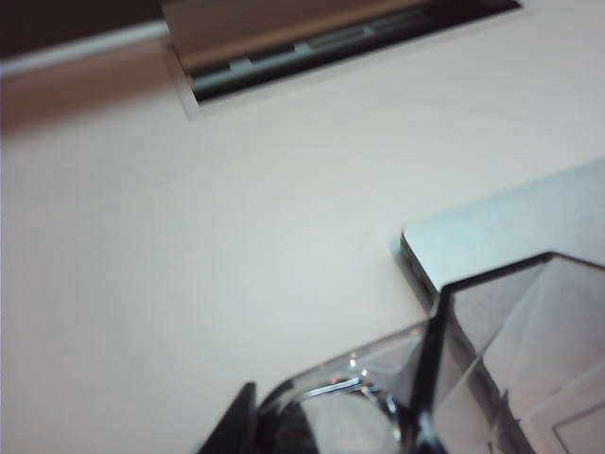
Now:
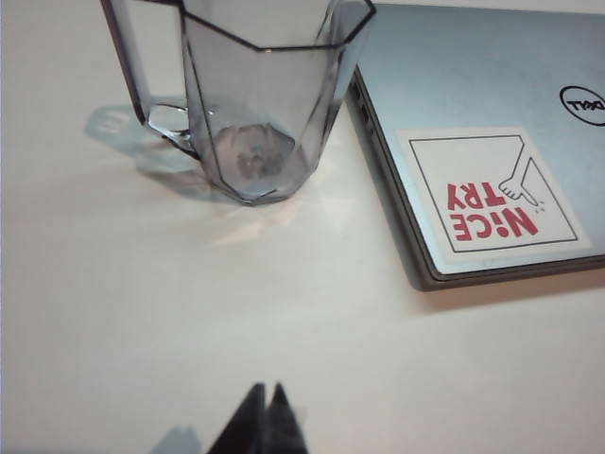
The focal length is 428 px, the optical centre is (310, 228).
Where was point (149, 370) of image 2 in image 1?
out of view
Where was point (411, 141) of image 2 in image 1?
[552, 429]
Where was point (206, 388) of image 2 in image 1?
out of view
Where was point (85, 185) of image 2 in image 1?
out of view
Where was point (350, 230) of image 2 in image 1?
out of view
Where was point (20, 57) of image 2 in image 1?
[102, 409]
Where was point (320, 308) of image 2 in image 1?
out of view
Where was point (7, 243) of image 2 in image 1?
out of view
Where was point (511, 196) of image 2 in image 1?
out of view
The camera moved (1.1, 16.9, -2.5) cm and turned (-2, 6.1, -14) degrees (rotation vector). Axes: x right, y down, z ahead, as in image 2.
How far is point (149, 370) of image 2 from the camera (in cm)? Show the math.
Same point in image 1: out of view, so can't triangulate
Depth ≈ 18.3 cm
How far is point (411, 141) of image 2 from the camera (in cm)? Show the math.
Same point in image 1: (552, 429)
Lens distortion: small
Corrected for the turn = (552, 429) rotated by (2, -6.1, 14) degrees = (443, 446)
Disparity in y = 446 - 141 = 305 px
Pixels from centre = 446 - 228 = 218 px
Depth = (focal length * move down - pixels from centre * move ahead) / disparity = (428 * 16.9 - 218 * (-2.5)) / 305 = (7233.2 - (-545)) / 305 = 7778.2 / 305 = 25.5 cm
